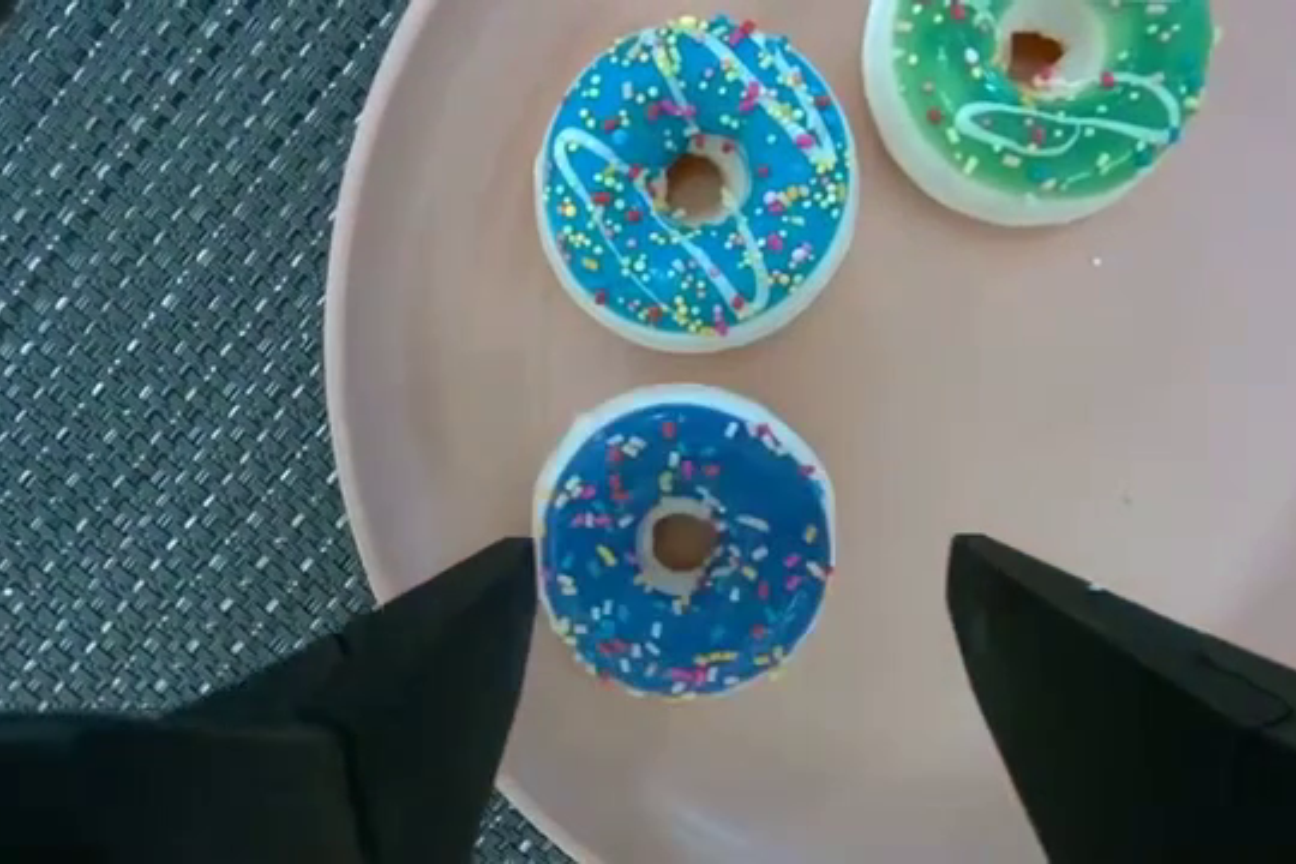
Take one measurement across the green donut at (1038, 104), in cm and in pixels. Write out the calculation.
True span ~ 4.5 cm
Edge pixels: (872, 112), (1194, 112)
Apparent span = 1194 - 872 = 322 px
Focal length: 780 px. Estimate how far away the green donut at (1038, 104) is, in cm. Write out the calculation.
Distance from the camera = focal length * true span / apparent span = 780 * 4.5 / 322 = 10.9 cm
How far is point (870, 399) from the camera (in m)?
0.132
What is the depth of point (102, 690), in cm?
14.4
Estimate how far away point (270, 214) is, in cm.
13.6
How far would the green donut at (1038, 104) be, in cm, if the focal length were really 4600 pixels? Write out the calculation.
Distance from the camera = focal length * true span / apparent span = 4600 * 4.5 / 322 = 64.3 cm
